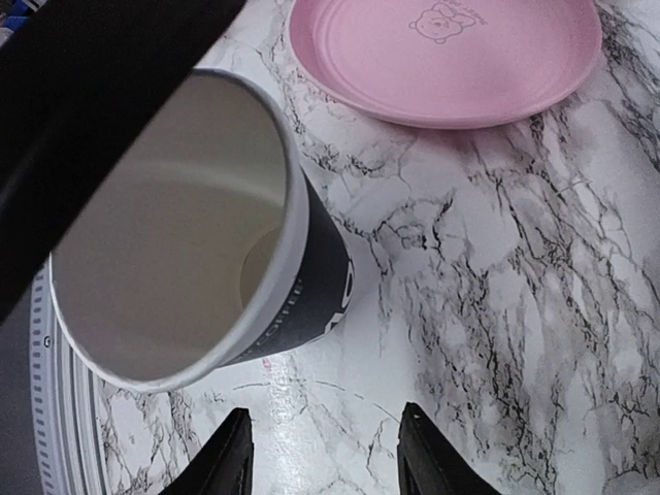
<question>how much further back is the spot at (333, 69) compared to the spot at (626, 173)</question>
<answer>It's 6.7 cm farther away.</answer>
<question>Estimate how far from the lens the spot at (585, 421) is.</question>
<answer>Somewhere near 11.8 cm.</answer>
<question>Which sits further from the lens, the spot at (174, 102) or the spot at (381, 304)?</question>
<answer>Looks like the spot at (381, 304).</answer>
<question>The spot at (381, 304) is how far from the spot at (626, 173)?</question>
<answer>Straight line: 15.2 cm.</answer>
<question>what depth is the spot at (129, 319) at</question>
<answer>10.2 cm from the camera.</answer>
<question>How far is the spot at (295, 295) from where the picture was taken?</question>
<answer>Around 8.5 cm.</answer>
